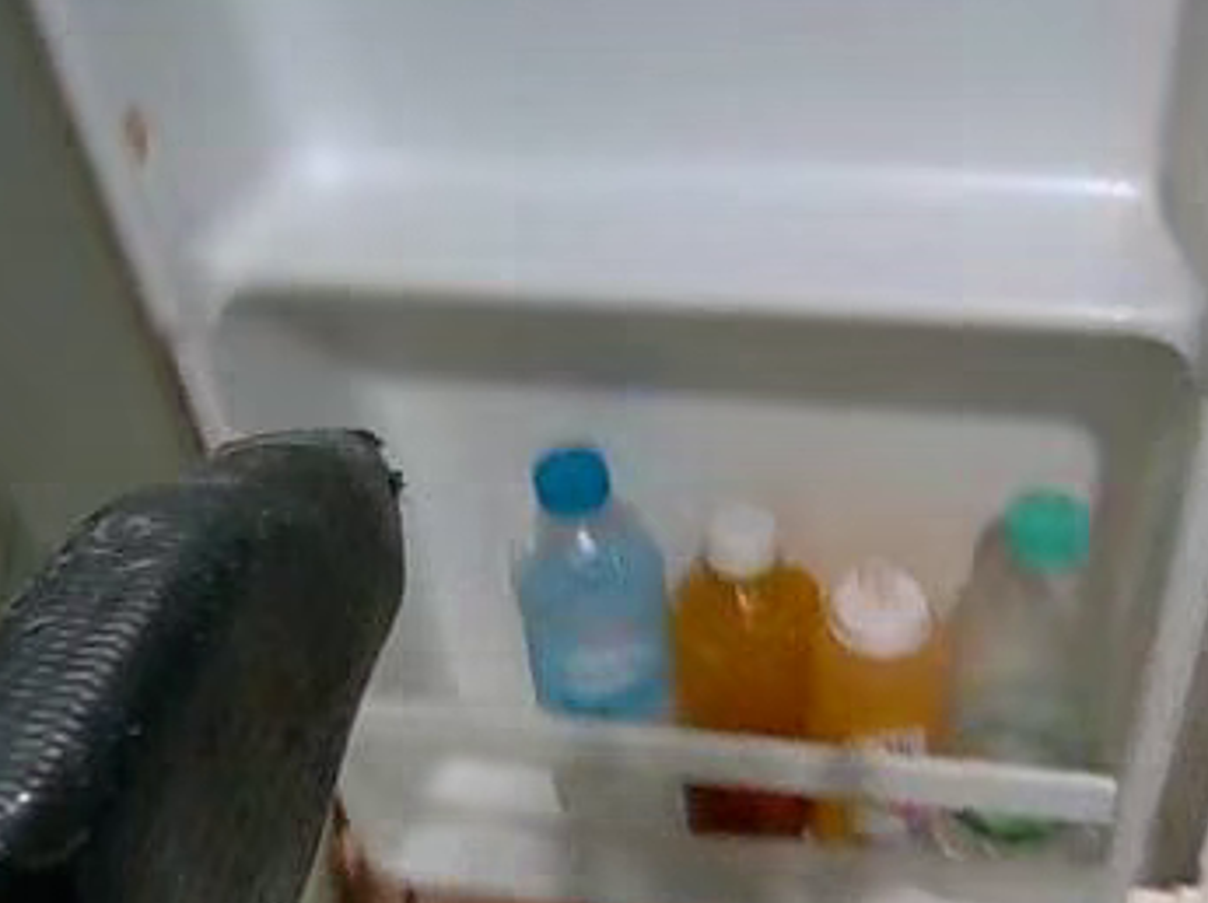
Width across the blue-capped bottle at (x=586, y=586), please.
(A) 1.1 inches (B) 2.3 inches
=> B
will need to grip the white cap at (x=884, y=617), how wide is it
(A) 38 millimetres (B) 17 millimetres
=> A
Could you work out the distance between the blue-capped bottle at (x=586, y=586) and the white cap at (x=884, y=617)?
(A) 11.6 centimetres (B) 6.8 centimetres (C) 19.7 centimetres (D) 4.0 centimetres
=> A
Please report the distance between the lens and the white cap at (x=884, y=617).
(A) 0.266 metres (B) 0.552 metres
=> B
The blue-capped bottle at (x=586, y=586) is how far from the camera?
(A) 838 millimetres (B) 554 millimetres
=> B
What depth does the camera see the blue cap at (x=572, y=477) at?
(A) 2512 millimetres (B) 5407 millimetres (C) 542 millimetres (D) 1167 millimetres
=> C
